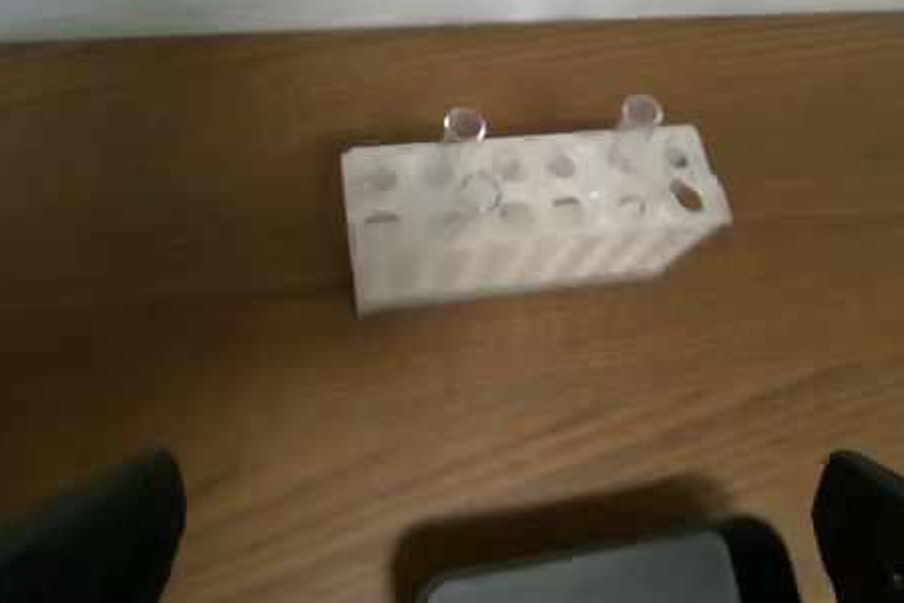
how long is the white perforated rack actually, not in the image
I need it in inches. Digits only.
7.0

